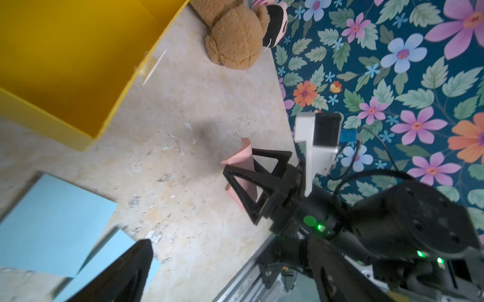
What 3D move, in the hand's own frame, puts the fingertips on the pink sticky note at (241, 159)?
right: 1.0 cm, down: 3.0 cm and forward: 14.9 cm

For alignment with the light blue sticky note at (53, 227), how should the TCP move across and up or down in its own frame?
left: 18.8 cm and down: 5.6 cm

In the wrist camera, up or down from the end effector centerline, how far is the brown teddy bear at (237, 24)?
up: 14.9 cm

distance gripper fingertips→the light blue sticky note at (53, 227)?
~20.5 cm

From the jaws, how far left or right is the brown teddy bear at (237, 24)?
right: 0.8 cm

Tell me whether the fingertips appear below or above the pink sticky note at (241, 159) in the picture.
below

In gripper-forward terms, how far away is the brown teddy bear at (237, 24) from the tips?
~34.2 cm

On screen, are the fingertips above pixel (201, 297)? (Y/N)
Y

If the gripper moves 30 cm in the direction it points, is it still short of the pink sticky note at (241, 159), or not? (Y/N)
N

